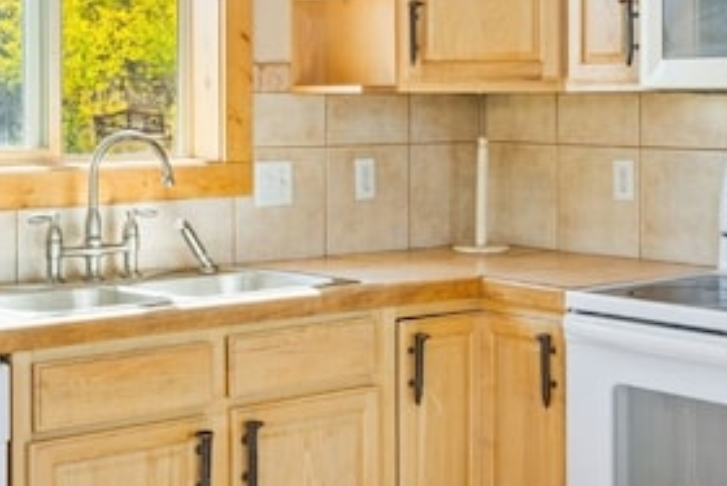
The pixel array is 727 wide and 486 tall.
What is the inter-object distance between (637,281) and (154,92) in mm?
1305

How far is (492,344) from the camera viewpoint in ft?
11.7

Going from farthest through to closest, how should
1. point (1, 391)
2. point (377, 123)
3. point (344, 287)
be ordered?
point (377, 123)
point (344, 287)
point (1, 391)

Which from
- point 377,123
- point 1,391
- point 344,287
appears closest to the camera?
point 1,391

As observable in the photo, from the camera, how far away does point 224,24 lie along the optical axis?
3789mm

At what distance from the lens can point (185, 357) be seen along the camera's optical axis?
3.04 meters

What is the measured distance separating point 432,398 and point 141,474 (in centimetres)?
78

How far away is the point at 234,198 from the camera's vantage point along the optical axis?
151 inches

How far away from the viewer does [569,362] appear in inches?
130

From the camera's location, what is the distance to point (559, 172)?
409 cm

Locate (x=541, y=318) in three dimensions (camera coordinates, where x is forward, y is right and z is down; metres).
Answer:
(3.41, 0.40, 0.17)

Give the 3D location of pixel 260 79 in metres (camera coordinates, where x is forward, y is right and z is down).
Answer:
(3.87, -0.27, -0.42)

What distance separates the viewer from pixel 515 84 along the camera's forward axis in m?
3.65

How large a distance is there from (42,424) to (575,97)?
181cm

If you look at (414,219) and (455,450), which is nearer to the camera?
(455,450)

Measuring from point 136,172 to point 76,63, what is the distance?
0.31 meters

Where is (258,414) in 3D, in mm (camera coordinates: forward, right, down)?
(3177, -219, 355)

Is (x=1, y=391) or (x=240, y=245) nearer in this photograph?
(x=1, y=391)

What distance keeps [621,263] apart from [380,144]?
753 mm

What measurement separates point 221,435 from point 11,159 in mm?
904

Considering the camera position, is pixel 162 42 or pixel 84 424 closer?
pixel 84 424

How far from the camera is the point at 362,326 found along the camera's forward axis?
3.36 metres

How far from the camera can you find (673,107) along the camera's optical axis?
12.4ft
